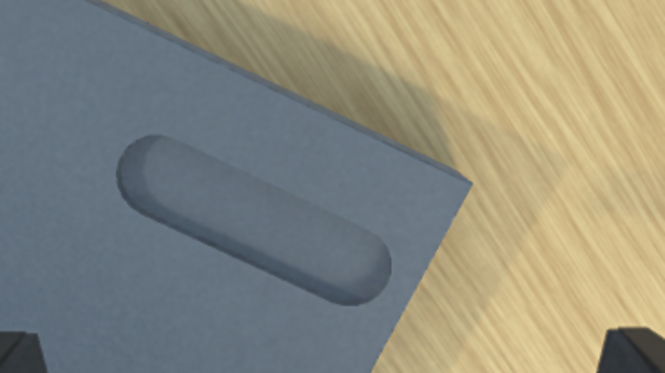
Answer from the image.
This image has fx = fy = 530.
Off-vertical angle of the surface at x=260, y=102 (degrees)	90
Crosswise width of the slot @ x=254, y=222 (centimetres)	2.0
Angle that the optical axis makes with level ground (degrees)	77
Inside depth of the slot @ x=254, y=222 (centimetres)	0.3
